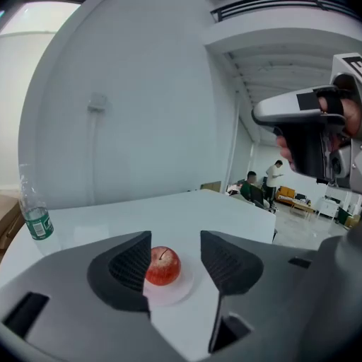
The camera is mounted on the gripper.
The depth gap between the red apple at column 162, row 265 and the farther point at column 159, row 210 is 0.339 m.
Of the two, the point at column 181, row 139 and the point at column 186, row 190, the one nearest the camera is the point at column 181, row 139.
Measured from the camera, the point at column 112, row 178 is 0.543 m away.
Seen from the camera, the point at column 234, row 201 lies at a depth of 0.728 m.
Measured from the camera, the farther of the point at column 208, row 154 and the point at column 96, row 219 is the point at column 208, row 154.
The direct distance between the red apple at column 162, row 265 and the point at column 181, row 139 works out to 0.865 m.
